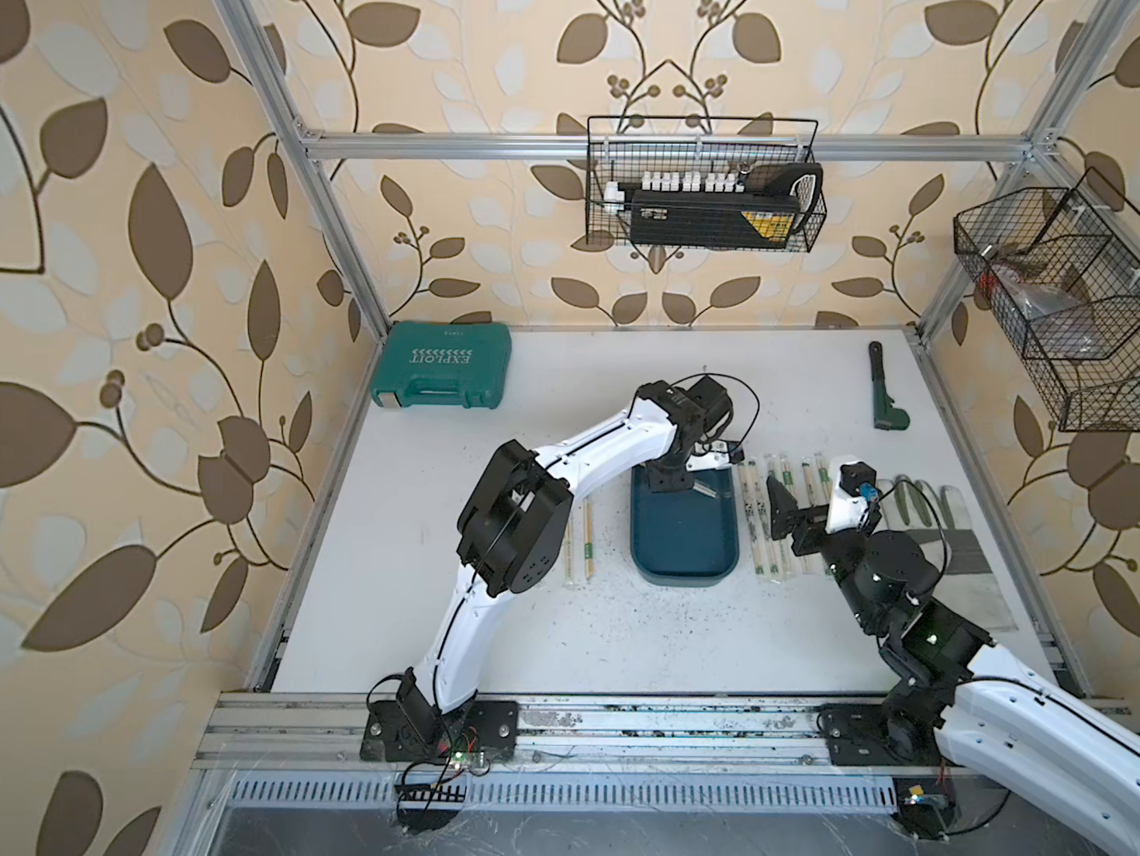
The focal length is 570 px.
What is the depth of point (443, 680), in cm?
62.6
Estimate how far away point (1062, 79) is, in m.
0.847
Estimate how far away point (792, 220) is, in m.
0.851
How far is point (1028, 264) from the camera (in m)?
0.882
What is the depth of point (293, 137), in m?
0.907
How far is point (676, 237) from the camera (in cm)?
88.3
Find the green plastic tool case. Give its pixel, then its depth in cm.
(464, 365), 111.0 cm
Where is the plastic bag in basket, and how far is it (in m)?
(1034, 297), 0.746 m
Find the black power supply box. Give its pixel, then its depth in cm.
(660, 219), 85.0 cm
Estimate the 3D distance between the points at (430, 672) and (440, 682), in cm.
1.6
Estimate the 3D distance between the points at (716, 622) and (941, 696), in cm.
32.8
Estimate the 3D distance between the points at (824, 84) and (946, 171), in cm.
28.6
